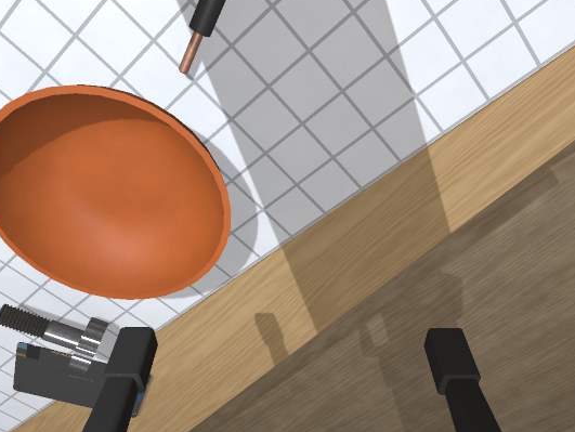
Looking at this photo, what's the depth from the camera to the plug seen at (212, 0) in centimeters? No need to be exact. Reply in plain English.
16 cm.
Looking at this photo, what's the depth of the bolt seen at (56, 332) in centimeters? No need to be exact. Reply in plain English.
25 cm.
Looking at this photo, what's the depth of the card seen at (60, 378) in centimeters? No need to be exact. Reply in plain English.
30 cm.
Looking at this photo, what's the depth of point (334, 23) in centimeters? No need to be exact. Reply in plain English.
17 cm.
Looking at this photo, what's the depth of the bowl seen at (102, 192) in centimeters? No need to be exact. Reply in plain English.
21 cm.
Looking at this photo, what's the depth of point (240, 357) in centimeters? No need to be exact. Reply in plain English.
29 cm.
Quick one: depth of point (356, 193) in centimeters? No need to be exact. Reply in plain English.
It's 22 cm away.
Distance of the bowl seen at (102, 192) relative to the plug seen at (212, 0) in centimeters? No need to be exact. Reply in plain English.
Roughly 10 cm.
